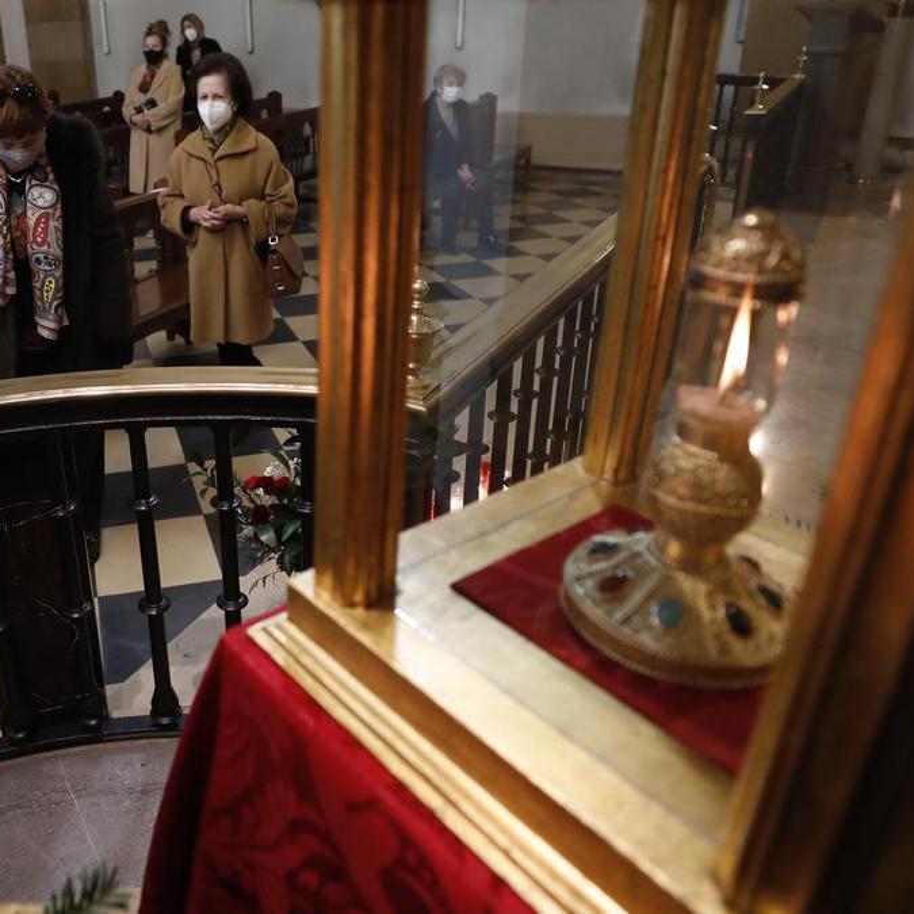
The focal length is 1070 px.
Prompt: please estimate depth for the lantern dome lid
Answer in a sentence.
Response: I'd estimate 640 millimetres.

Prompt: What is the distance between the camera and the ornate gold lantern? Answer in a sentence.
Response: The camera is 681 millimetres from the ornate gold lantern.

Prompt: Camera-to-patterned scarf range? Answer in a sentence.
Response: It's roughly 2164 millimetres from the lens.

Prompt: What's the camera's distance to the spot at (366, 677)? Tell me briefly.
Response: About 738 millimetres from the camera.

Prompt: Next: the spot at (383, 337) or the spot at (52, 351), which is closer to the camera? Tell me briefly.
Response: The spot at (383, 337).

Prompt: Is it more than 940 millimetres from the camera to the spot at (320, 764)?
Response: No.

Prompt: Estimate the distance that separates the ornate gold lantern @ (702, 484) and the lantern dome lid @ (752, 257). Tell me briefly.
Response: roughly 143 millimetres

